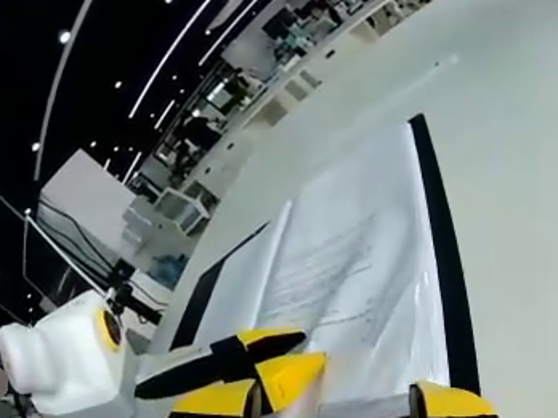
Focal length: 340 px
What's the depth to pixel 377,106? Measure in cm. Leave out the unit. 48.1
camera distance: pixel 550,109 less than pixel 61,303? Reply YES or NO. YES.
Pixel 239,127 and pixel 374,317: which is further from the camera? pixel 239,127
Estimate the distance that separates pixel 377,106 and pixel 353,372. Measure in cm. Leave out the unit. 41.1
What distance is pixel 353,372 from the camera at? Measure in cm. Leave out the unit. 17.2
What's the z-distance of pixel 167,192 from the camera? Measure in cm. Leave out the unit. 334.2
